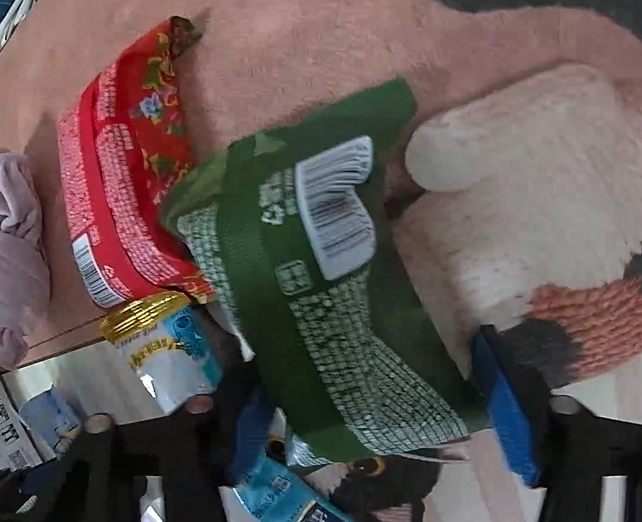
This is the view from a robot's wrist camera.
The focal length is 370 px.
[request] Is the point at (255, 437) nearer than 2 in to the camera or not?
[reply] no
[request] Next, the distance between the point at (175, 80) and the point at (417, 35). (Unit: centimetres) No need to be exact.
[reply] 9
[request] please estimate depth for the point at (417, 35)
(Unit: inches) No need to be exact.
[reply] 4
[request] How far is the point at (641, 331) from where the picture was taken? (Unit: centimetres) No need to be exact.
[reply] 10
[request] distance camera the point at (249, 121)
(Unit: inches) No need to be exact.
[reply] 5
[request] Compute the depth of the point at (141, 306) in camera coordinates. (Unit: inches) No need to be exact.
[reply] 5
